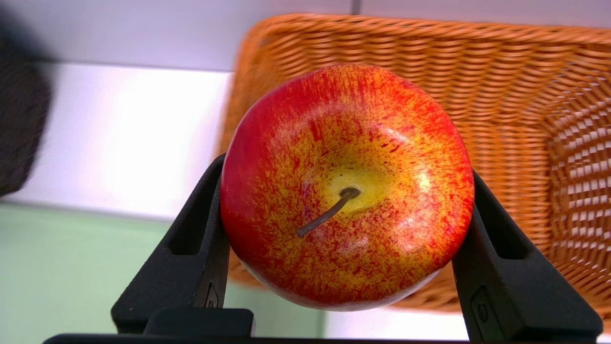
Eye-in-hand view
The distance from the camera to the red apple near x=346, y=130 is 0.07 meters.
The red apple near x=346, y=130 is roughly 0.07 meters across.
